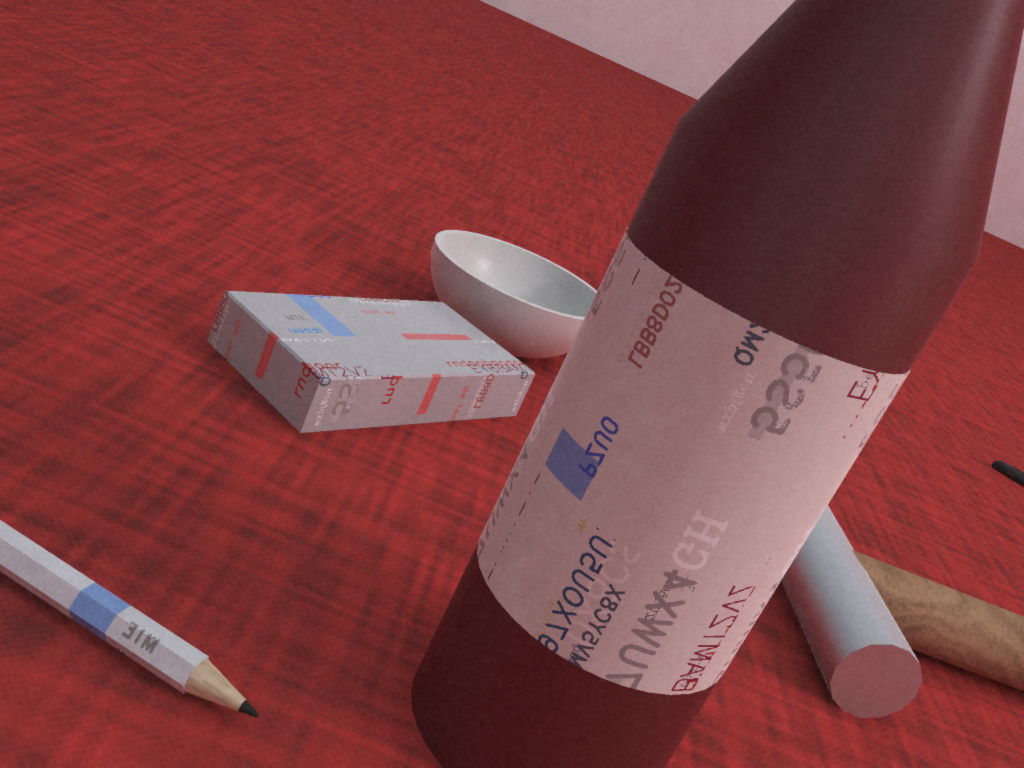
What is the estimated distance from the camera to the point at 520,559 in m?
0.202

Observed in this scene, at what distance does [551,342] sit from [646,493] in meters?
0.258

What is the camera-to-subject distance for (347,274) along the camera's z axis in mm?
468

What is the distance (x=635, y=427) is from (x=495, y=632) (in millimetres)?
54

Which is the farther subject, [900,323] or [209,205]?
[209,205]

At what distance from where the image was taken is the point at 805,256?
0.167m

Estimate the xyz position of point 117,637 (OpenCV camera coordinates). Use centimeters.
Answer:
(-7.9, 5.1, 20.5)

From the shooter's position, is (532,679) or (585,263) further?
(585,263)

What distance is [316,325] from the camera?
346 millimetres

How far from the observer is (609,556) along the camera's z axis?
190 millimetres

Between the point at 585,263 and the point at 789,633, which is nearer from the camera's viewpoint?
the point at 789,633

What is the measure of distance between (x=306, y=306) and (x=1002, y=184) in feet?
12.055

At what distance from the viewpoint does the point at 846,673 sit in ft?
0.980

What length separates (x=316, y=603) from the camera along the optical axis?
9.77 inches

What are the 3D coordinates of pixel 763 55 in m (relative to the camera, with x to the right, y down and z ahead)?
(0.043, -0.057, 0.176)

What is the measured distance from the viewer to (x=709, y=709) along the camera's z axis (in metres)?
0.276

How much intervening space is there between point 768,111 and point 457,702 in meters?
0.132
